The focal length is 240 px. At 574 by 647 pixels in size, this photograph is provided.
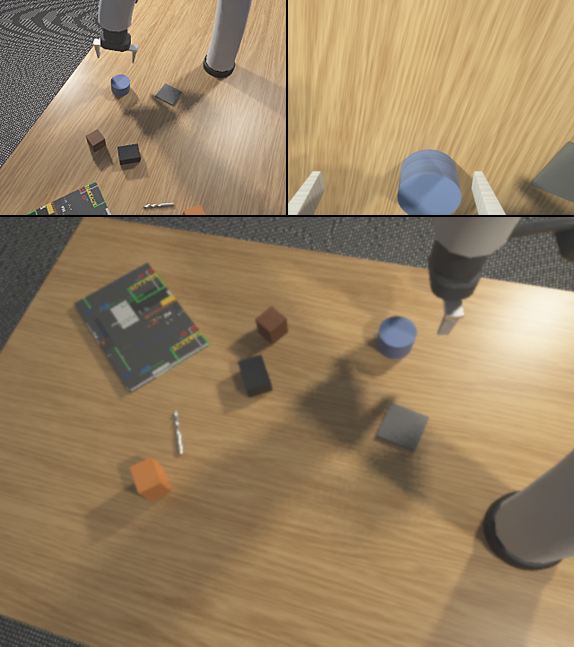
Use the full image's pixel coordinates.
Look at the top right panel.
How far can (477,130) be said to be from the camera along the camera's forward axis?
198 mm

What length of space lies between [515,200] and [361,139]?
0.530ft

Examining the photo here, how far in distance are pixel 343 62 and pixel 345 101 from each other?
0.103 ft

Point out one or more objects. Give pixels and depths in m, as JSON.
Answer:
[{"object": "cylinder", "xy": [428, 184], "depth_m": 0.184}, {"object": "tile", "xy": [572, 173], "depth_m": 0.217}]

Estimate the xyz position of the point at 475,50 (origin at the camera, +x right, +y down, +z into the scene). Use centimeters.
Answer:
(3.1, -4.0, 16.8)

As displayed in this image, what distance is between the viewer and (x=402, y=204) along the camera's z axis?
7.59 inches

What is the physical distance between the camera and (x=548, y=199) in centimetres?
23.7

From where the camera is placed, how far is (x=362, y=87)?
7.01 inches

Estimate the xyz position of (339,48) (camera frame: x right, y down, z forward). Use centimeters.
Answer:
(-6.5, -4.2, 16.4)

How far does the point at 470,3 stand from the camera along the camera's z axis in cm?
15.4

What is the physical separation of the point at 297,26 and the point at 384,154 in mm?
121

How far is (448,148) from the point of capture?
20.6cm

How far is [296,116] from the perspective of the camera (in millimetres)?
188

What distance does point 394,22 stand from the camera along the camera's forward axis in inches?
6.21
